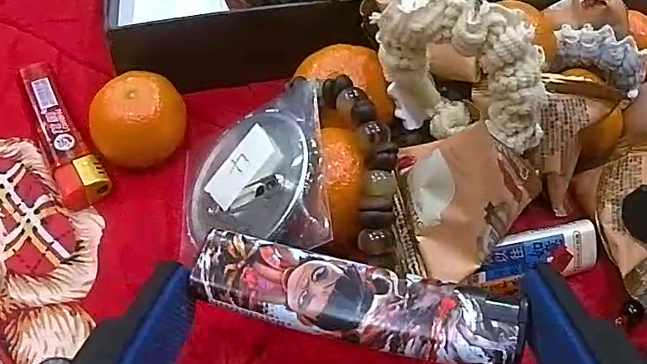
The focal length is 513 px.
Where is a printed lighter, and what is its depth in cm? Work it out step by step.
Position in the image: (359, 303)
Edge pixels: (350, 341), (368, 265)
Size in the image = √((368 − 350)² + (341 − 265)²) = 78 px
Real size ≈ 1.7 cm
Depth = focal length × real size ÷ size in the image = 513 × 1.7 ÷ 78 = 11.2 cm
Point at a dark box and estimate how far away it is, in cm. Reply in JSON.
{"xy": [221, 42], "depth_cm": 19.5}
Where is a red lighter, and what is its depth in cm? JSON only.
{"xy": [61, 139], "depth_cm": 17.4}
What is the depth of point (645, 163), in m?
0.176
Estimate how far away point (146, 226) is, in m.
0.166
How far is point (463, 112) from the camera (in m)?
0.176
